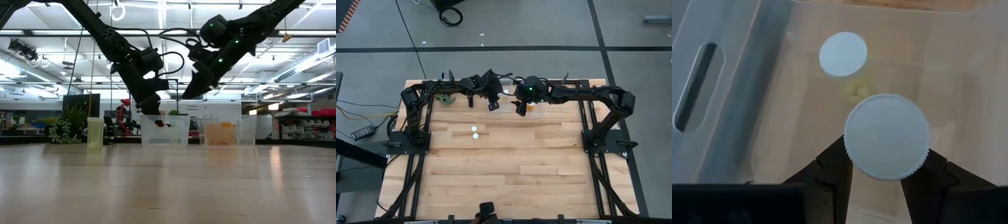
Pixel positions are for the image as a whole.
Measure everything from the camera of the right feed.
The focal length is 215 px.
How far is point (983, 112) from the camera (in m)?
0.16
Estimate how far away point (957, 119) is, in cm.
15.8
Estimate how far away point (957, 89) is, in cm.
16.3
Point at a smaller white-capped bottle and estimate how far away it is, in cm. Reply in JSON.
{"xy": [842, 53], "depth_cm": 11.2}
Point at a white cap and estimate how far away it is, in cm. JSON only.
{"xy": [886, 136], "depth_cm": 6.5}
